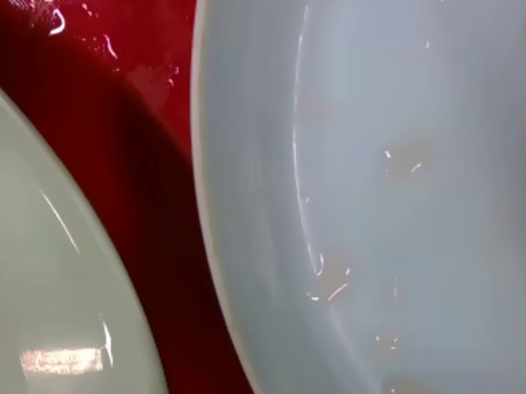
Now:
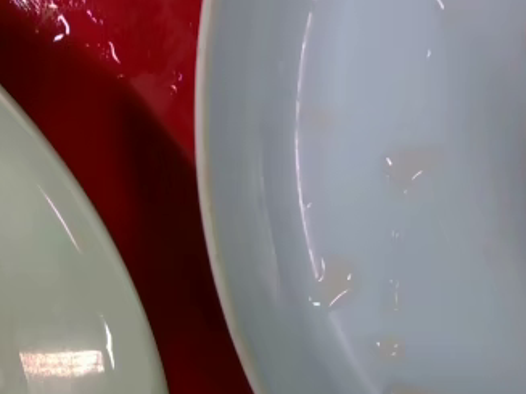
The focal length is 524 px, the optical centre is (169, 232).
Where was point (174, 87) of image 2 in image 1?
[170, 81]
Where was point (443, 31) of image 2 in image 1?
[441, 23]
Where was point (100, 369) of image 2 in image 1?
[99, 367]
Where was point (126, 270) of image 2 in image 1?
[122, 266]
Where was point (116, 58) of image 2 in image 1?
[112, 52]
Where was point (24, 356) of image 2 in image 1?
[24, 355]
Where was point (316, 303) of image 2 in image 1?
[314, 297]
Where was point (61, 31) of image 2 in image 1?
[57, 25]
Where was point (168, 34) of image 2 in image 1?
[163, 27]
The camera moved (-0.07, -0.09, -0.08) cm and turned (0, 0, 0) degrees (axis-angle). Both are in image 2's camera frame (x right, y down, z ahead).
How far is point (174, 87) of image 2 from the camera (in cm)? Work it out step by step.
Match in image 1: (170, 81)
Lens distortion: small
Without the rotation = (170, 81) rotated by (0, 0, 0) degrees = (170, 81)
Shift in y = 81 - 87 = -6 px, too small to triangulate
Depth ≈ 9.0 cm
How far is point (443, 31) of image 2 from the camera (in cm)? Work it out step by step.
Match in image 1: (441, 23)
Lens distortion: small
Without the rotation = (441, 23) rotated by (0, 0, 0) degrees = (441, 23)
Shift in y = 23 - 31 = -8 px, too small to triangulate
Depth ≈ 7.7 cm
